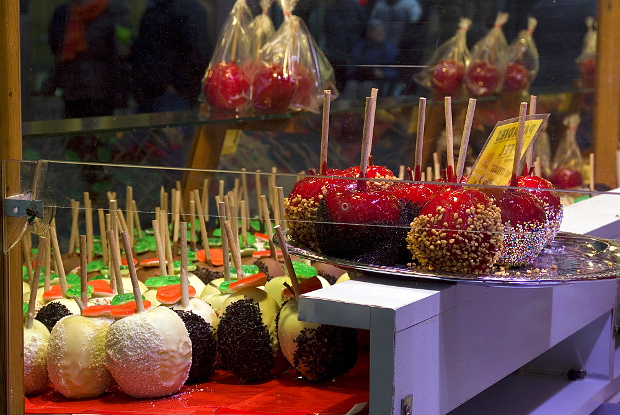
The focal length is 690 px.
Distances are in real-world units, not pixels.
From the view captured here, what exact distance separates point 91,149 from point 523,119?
0.57 m

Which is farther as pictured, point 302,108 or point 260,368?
point 302,108

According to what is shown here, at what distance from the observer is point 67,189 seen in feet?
2.92

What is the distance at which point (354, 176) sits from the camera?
3.15 ft

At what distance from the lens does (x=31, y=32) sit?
2.92 feet

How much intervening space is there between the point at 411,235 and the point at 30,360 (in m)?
0.56

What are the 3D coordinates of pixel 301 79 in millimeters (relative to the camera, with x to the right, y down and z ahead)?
(-17, -256, 1382)

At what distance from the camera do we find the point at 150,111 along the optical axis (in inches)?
39.3

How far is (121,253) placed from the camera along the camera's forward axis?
166cm

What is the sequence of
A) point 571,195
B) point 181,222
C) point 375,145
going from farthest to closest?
point 375,145 > point 181,222 > point 571,195

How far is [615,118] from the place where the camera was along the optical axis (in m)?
0.85

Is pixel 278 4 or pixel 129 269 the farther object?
pixel 278 4

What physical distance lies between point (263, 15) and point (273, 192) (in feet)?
1.37

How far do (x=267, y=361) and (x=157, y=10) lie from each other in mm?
534

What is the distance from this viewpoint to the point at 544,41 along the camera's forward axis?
1.02 m

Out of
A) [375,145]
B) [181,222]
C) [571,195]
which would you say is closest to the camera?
[571,195]

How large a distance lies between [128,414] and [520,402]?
711 millimetres

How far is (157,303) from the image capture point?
110 cm

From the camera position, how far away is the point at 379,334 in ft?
2.51

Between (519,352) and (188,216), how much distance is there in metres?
0.55

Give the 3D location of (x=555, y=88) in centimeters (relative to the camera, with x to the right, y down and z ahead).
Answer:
(35, -17, 98)

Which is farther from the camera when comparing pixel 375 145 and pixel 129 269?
pixel 375 145

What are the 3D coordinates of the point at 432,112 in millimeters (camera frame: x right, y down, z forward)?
(206, -160, 1159)
